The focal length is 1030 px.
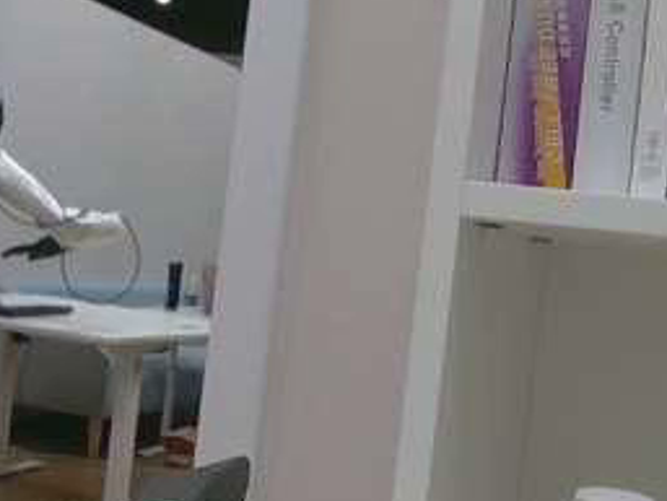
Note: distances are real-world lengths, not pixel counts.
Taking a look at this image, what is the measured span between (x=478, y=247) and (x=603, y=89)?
0.109 m

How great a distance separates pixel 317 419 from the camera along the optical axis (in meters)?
0.796

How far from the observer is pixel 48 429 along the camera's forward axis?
15.832 ft

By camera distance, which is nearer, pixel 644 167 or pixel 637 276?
pixel 644 167

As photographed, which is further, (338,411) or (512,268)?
(338,411)

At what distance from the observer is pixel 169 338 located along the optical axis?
3266mm

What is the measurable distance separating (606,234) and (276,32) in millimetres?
382

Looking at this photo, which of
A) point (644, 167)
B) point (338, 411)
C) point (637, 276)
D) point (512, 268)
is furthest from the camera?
point (338, 411)

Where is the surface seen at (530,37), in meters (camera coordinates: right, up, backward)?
(0.109, 0.118, -0.555)

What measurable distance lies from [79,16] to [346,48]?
463.9 cm

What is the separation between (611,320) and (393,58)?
0.261m

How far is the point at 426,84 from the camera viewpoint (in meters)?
0.776

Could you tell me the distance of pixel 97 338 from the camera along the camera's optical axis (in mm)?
3118

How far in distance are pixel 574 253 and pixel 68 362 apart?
4125mm

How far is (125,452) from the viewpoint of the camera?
3.276m

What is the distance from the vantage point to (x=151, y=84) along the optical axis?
568.8 centimetres

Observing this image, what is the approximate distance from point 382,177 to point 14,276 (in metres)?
3.928

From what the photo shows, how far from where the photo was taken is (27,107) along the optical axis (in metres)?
4.898

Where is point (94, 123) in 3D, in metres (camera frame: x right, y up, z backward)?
(-1.194, 0.643, -5.299)

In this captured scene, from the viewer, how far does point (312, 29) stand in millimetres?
813

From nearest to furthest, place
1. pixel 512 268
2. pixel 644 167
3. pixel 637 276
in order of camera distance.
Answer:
pixel 644 167
pixel 512 268
pixel 637 276

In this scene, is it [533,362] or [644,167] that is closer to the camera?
[644,167]

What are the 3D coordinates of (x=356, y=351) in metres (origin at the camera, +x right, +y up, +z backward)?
(0.019, -0.078, -0.786)
